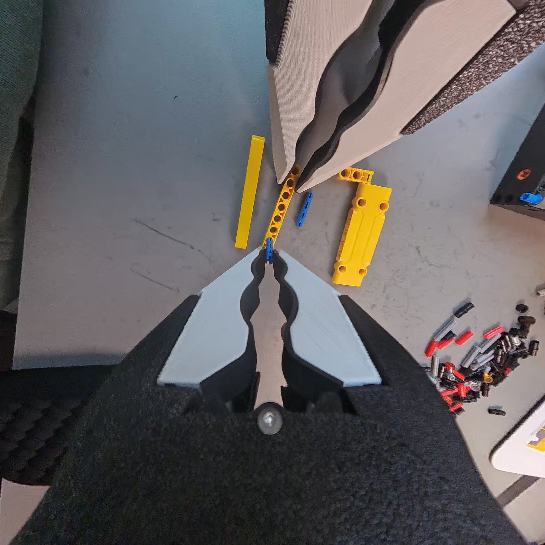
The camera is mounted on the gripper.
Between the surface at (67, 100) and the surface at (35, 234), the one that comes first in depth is the surface at (67, 100).
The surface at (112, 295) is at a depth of 17 centimeters.
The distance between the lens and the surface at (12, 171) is 14 centimeters.
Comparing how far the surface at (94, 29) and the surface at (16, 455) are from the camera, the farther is the surface at (16, 455).
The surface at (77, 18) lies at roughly 12 centimeters from the camera.
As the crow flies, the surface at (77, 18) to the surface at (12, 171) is 9 centimeters.
